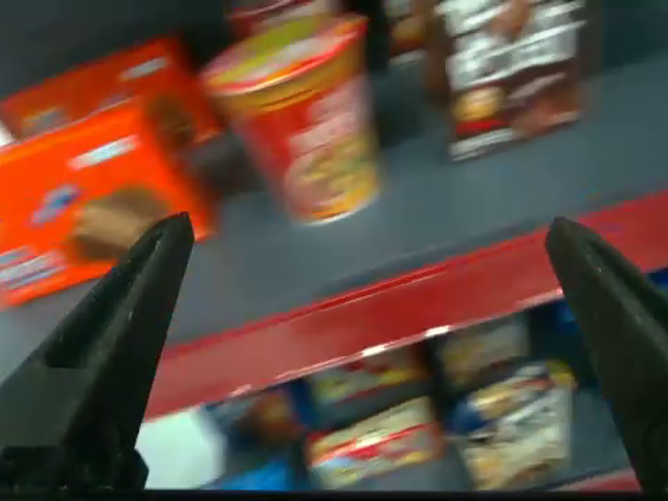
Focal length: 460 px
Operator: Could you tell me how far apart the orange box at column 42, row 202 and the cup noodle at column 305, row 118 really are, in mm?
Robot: 182 millimetres.
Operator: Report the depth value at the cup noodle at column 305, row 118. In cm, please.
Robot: 24.0 centimetres.
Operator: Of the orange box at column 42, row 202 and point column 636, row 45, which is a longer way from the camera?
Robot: Point column 636, row 45.
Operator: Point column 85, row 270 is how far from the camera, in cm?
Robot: 32.6 centimetres.
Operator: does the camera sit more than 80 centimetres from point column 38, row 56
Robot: No.
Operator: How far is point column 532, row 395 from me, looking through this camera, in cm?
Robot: 42.9 centimetres.
